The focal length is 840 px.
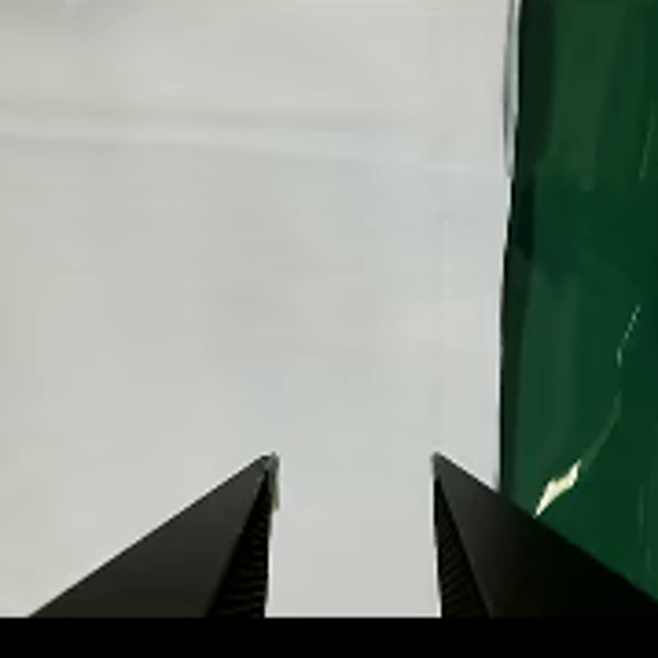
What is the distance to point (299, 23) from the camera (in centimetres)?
27.5

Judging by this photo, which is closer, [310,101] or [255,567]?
[255,567]

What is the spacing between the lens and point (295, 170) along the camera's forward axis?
291 millimetres

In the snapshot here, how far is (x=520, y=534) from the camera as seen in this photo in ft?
0.423

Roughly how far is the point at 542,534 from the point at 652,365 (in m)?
0.164

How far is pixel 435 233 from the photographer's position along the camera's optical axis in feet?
0.926

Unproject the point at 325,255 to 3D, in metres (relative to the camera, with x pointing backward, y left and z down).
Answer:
(-0.296, 0.001, -0.026)

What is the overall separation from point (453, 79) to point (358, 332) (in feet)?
0.299

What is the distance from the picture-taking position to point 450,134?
272 millimetres

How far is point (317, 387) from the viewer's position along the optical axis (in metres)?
0.312

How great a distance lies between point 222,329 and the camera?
31.6cm

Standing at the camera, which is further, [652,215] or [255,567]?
[652,215]

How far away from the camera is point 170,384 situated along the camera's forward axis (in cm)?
33.0

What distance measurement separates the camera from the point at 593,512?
0.971 feet

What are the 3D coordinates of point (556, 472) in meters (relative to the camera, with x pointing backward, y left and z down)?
(-0.296, -0.080, 0.050)

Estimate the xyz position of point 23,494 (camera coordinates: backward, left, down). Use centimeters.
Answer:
(-36.9, 13.6, 7.4)

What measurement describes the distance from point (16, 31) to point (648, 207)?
0.224 meters

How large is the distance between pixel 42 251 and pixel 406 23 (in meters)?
0.164

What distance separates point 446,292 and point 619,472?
8.5 cm

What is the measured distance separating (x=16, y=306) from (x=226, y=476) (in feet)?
0.360
